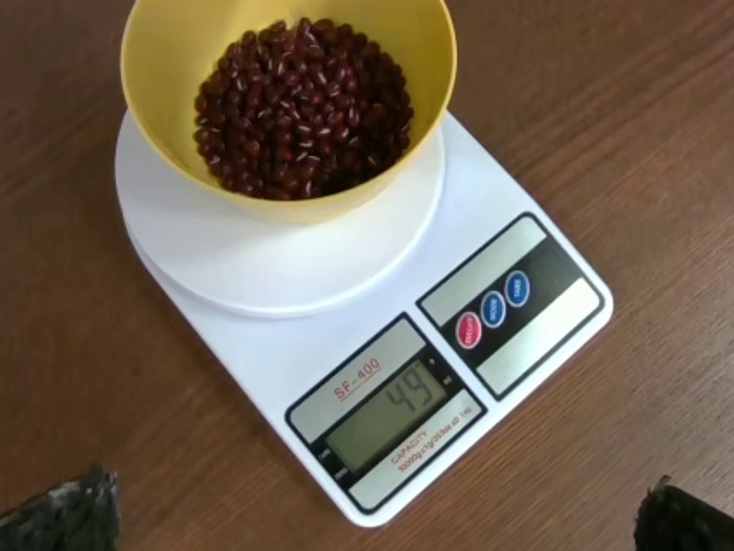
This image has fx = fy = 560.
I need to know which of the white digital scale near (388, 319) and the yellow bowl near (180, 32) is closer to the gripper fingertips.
white digital scale
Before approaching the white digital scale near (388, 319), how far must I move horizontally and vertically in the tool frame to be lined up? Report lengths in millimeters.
right by 1, then down by 37
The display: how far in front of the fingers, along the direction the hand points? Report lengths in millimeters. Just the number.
129
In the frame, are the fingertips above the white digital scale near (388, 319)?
no
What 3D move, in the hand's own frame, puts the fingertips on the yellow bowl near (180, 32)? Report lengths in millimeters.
left by 81, then up by 75, then forward by 175
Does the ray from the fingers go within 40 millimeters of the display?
no
